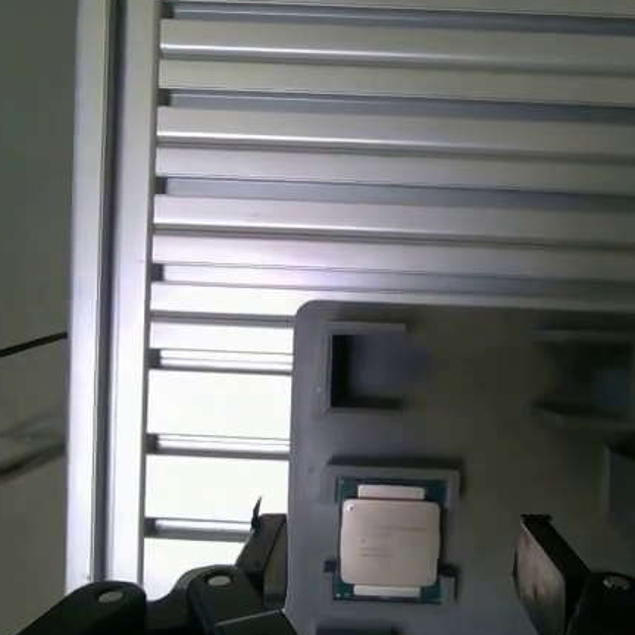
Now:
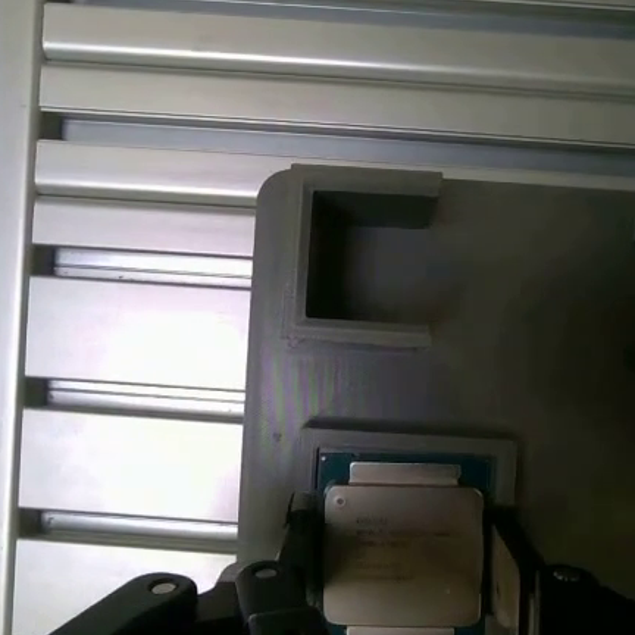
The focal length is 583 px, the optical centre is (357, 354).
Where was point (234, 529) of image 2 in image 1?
hidden
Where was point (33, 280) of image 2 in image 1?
[151, 371]
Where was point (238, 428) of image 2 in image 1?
[286, 463]
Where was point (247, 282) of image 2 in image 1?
[290, 371]
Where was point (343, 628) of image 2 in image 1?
[352, 586]
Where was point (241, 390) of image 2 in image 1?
[287, 439]
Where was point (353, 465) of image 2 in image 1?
[360, 486]
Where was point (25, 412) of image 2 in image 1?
[148, 456]
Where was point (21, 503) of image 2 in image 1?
[146, 514]
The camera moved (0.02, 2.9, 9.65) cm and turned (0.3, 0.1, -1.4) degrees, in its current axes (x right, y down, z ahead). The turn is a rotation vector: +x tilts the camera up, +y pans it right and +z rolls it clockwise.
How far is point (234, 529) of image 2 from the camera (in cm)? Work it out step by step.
Same point in image 1: hidden, so can't triangulate
Depth by eye ≈ 17.4 cm
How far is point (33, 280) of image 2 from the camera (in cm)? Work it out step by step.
Same point in image 1: (151, 371)
Lens distortion: small
Without the rotation = (151, 371) rotated by (-0.3, -0.1, 1.4) degrees = (149, 369)
Shift in x = 149 − 33 = 116 px
Pixels from centre = 149 − 357 = -208 px
Depth = (focal length × move right − pixels from centre × move ahead) ÷ shift = (583 × 0.02 − (-208) × 9.65) ÷ 116 = (11.66 − (-2007.2)) ÷ 116 = 2018.86 ÷ 116 = 17.4 cm
